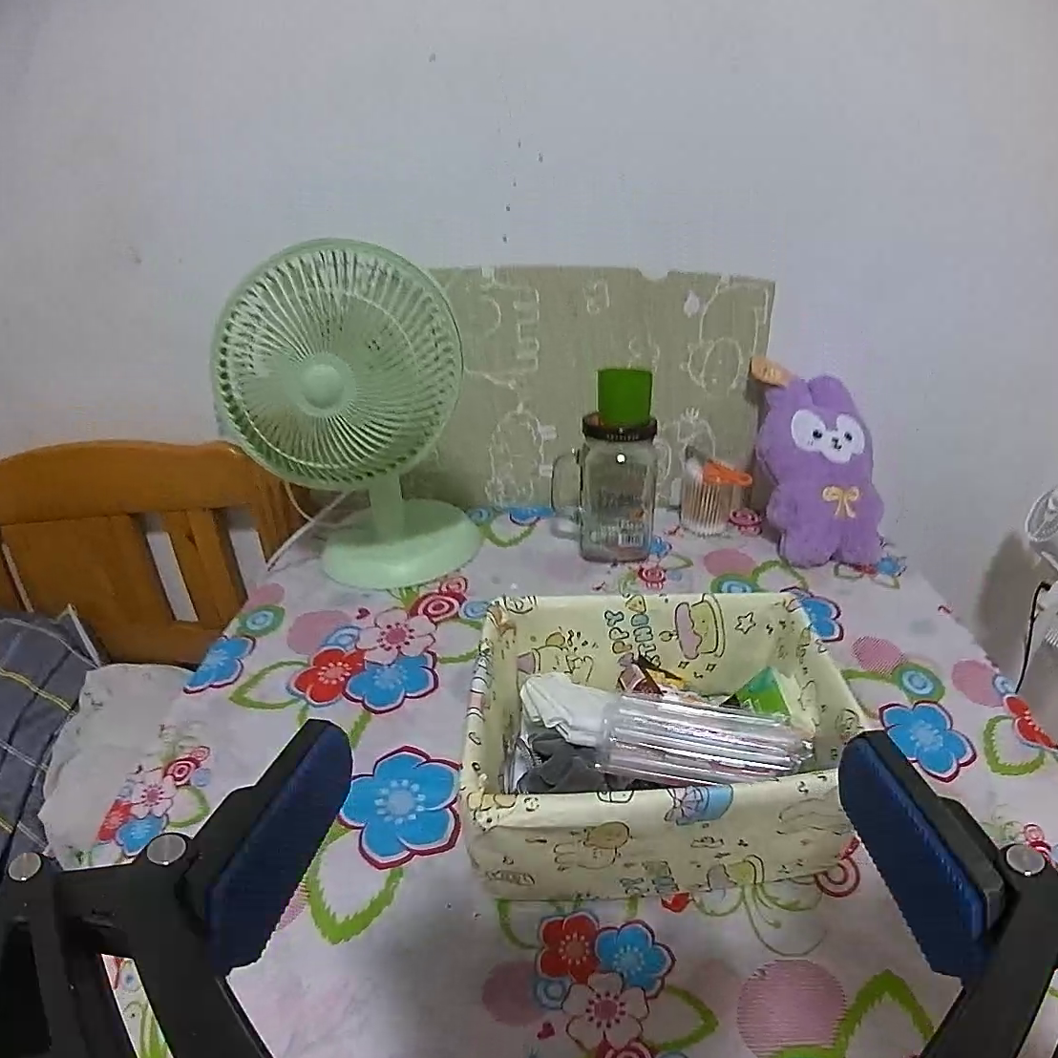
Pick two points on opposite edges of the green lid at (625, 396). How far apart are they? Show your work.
Actual size ~ 5.4 cm
Opposite edges: (625, 368), (625, 426)
Apparent size = 426 - 368 = 58 px
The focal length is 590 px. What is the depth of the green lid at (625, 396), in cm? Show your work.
Depth = focal length * actual size / apparent size = 590 * 5.4 / 58 = 54.9 cm
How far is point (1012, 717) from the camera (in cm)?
38.3
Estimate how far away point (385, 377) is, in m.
0.41
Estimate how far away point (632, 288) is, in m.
0.60
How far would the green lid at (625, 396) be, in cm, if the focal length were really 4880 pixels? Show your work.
Depth = focal length * actual size / apparent size = 4880 * 5.4 / 58 = 454.3 cm
